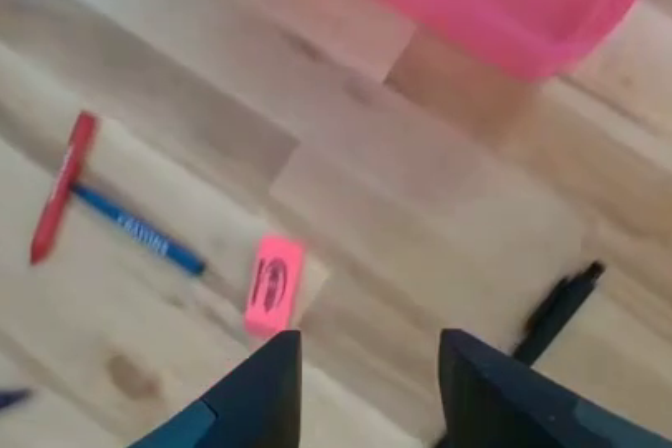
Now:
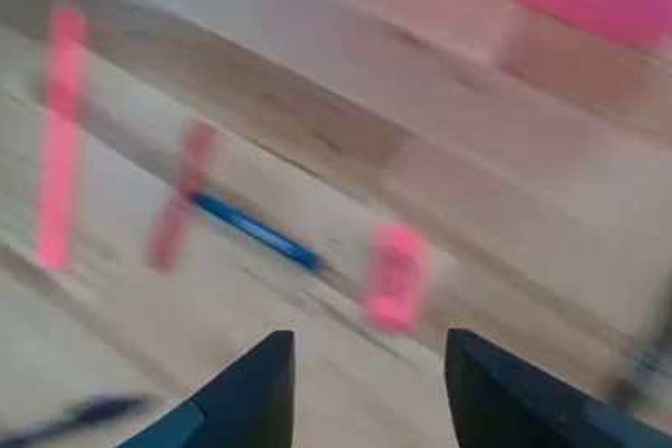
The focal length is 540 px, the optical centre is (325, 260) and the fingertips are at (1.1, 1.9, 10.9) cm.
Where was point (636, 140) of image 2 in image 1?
[508, 167]
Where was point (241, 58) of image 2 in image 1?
[130, 45]
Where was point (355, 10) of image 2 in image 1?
[254, 10]
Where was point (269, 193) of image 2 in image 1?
[153, 190]
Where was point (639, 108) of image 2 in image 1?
[513, 137]
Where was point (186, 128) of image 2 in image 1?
[68, 114]
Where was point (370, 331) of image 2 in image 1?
[247, 336]
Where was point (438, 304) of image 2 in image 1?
[313, 314]
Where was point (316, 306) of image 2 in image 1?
[196, 308]
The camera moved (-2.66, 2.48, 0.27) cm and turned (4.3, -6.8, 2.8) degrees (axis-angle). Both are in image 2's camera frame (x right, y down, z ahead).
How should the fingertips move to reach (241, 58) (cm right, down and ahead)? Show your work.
Same point in image 1: (130, 45)
Lens distortion: small
Without the rotation = (130, 45) rotated by (-4.3, 6.8, -2.8) degrees = (195, 105)
Parallax in y = 105 - 58 = 47 px
Pixels from centre = 105 - 260 = -155 px
Depth = (focal length × move down - pixels from centre × move ahead) / parallax = (540 × 2.48 - (-155) × 0.27) / 47 = (1339.2 - (-41.85)) / 47 = 1381.05 / 47 = 29.4 cm
Right of the camera = (x - centre x) × depth / focal length = (241 - 325) × 29.4 / 540 = -4.6 cm
Down from the camera = (y - centre y) × depth / focal length = (58 - 260) × 29.4 / 540 = -11.0 cm
Offset = (right, down, depth) - fingertips = (-4.6, -11.0, 29.4) - (1.1, 1.9, 10.9) = (-5.7, -12.9, 18.5) cm
Would the fingertips close on that exact spot? no
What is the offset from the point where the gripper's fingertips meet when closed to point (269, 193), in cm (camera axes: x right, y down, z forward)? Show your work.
Same point in image 1: (153, 190)
Lens distortion: small
Without the rotation = (153, 190) rotated by (-4.3, 6.8, -2.8) degrees = (220, 239)
Parallax in x = 220 - 269 = -49 px
Pixels from centre = 220 - 325 = -105 px
Depth = (focal length × move right - pixels from centre × move ahead) / parallax = (540 × (-2.66) - (-105) × 0.27) / (-49) = (-1436.4 - (-28.35)) / (-49) = -1408.05 / (-49) = 28.7 cm
Right of the camera = (x - centre x) × depth / focal length = (269 - 325) × 28.7 / 540 = -3.0 cm
Down from the camera = (y - centre y) × depth / focal length = (193 - 260) × 28.7 / 540 = -3.6 cm
Offset = (right, down, depth) - fingertips = (-3.0, -3.6, 28.7) - (1.1, 1.9, 10.9) = (-4.1, -5.5, 17.8) cm
Would the fingertips close on that exact spot? no
